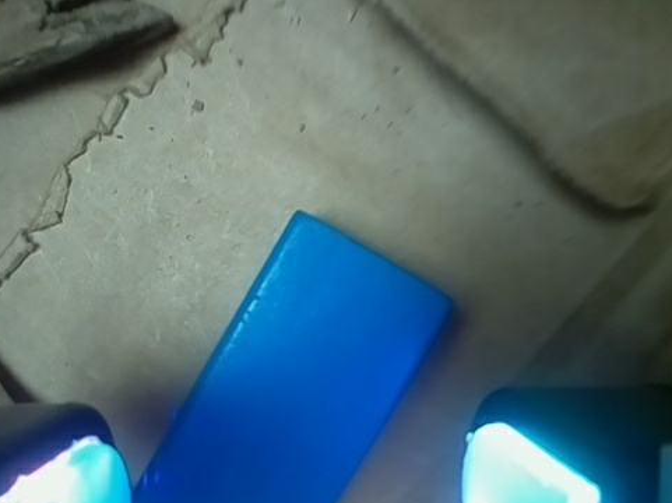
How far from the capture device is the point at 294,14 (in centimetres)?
8.7

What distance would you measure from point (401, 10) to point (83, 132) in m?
0.07

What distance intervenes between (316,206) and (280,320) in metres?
0.02

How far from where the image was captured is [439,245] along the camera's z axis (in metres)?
0.09

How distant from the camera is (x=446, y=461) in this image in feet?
0.28

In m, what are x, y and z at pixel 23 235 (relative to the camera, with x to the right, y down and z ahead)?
(-0.064, -0.004, 0.087)

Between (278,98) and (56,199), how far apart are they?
0.163 feet

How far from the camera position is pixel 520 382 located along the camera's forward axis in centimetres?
8.5

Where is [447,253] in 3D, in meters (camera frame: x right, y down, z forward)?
(0.020, 0.000, 0.086)

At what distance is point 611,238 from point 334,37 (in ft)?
0.20

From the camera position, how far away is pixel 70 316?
0.09 m

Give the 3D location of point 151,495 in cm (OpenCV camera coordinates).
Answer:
(-3.0, 4.1, 7.1)

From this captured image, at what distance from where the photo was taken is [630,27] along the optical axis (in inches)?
3.20

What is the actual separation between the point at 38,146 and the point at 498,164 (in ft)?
0.30

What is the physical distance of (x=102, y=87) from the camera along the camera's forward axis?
0.289ft

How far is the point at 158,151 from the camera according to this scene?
0.289 ft

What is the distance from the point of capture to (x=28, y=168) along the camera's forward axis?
0.09 metres

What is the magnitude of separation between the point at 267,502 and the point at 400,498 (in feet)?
0.09
